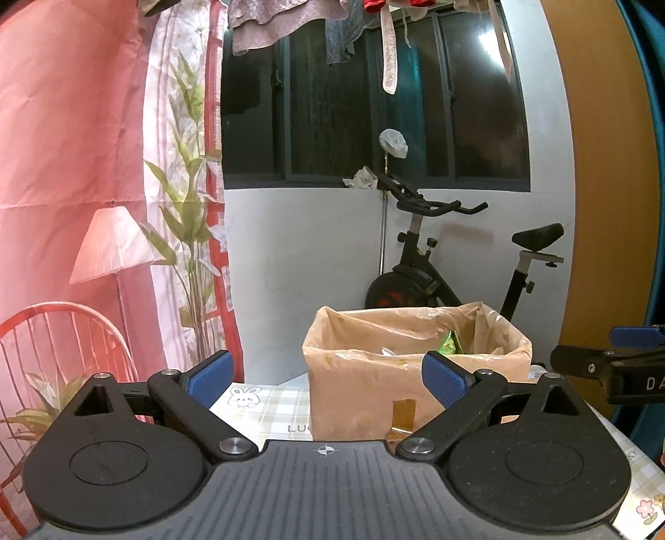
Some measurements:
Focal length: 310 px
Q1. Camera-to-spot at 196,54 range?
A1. 0.65 metres

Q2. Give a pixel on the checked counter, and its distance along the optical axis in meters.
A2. 266,407, 0.60 metres

